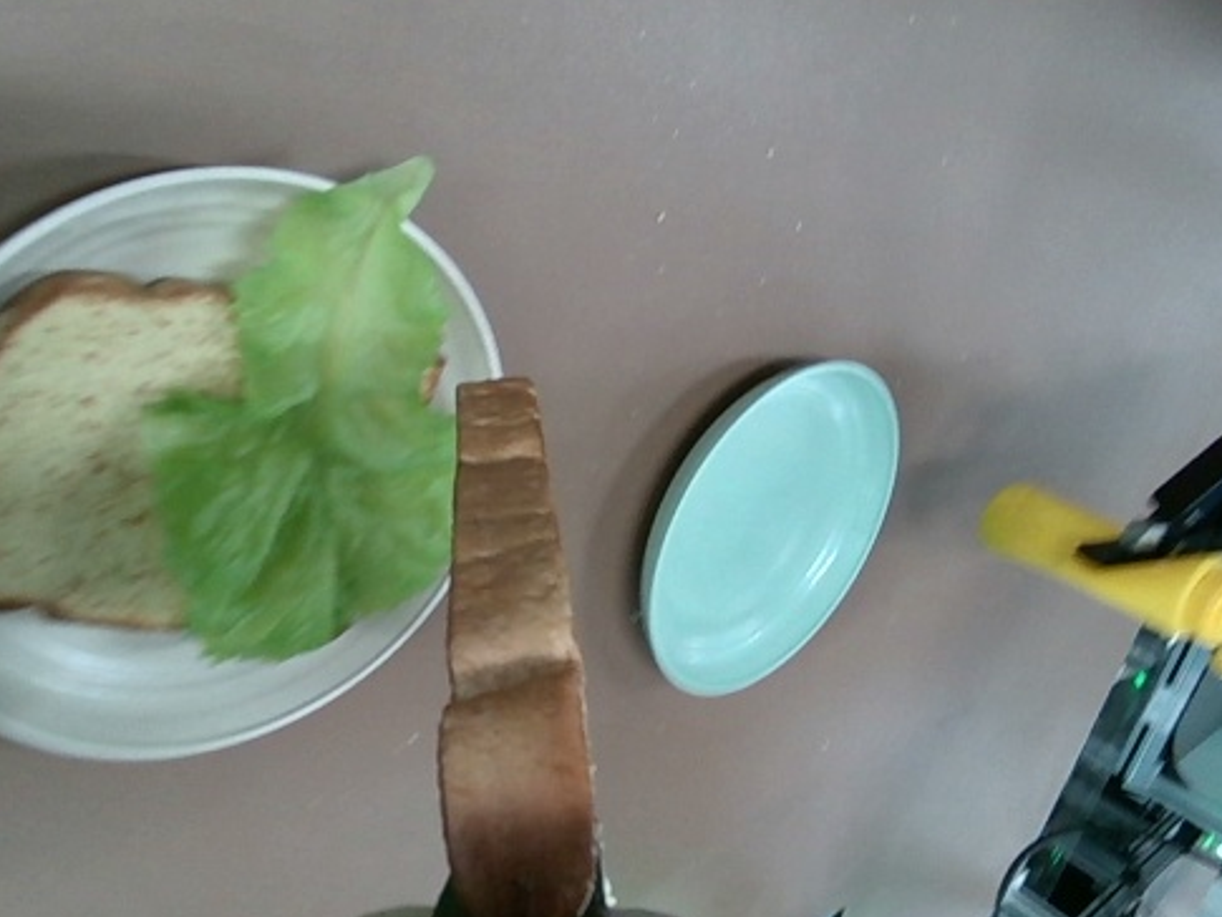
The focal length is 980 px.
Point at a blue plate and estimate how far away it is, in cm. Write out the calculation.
Pixel: (772, 512)
Edge pixels: (673, 681), (862, 365)
Apparent size = sqrt((862 - 673)^2 + (681 - 365)^2) = 368 px
Actual size ≈ 20.3 cm
Distance from the camera = focal length * actual size / apparent size = 980 * 20.3 / 368 = 54.1 cm
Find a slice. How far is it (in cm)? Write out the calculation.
Pixel: (44, 489)
Edge pixels: (45, 611), (122, 277)
Apparent size = sqrt((122 - 45)^2 + (611 - 277)^2) = 343 px
Actual size ≈ 10.4 cm
Distance from the camera = focal length * actual size / apparent size = 980 * 10.4 / 343 = 29.7 cm
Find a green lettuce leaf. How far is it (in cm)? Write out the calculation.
Pixel: (301, 489)
Edge pixels: (279, 222), (325, 641)
Apparent size = sqrt((325 - 279)^2 + (641 - 222)^2) = 422 px
Actual size ≈ 14.6 cm
Distance from the camera = focal length * actual size / apparent size = 980 * 14.6 / 422 = 33.9 cm
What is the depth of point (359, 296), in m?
0.31
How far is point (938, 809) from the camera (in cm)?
107.8
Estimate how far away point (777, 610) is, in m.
0.61
